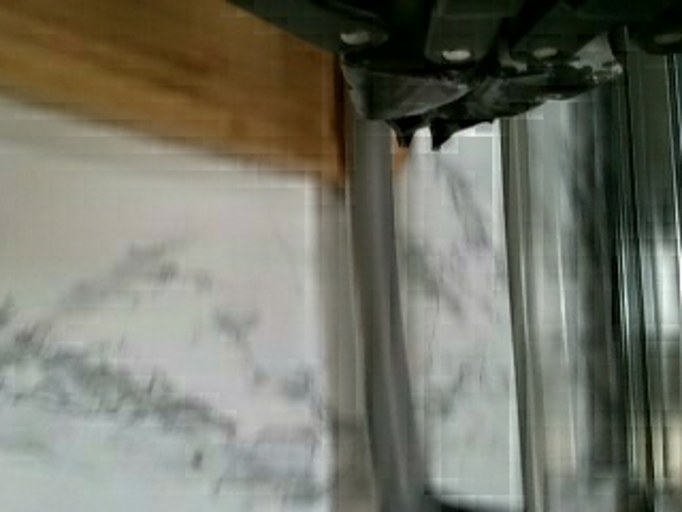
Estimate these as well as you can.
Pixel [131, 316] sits 21.7 cm from the camera.
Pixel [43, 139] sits 20.3 cm from the camera.
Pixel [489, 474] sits 32.1 cm from the camera.
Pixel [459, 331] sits 31.6 cm from the camera.
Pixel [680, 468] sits 34.3 cm from the camera.
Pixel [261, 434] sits 24.5 cm from the camera.
